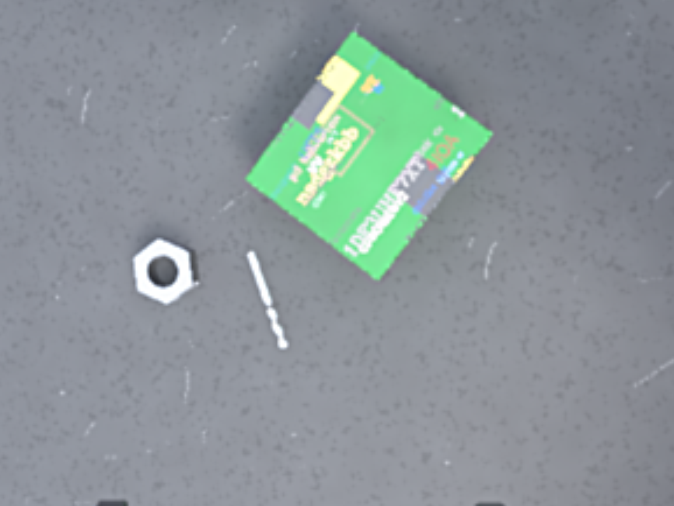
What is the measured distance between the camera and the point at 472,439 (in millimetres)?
471

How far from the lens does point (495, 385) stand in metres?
0.467

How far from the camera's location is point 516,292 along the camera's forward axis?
462 mm

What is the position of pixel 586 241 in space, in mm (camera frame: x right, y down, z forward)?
(163, -8, 455)

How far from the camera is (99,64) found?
0.479m

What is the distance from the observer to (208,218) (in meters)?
0.479

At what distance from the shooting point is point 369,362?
0.474 meters

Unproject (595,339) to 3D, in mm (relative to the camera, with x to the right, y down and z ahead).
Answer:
(170, 57, 459)

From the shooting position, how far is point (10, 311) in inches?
19.62

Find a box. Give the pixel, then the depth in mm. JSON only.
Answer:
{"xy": [367, 155], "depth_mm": 411}

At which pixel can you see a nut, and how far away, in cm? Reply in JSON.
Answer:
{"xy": [152, 278], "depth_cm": 47.3}

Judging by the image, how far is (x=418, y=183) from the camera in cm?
40.9
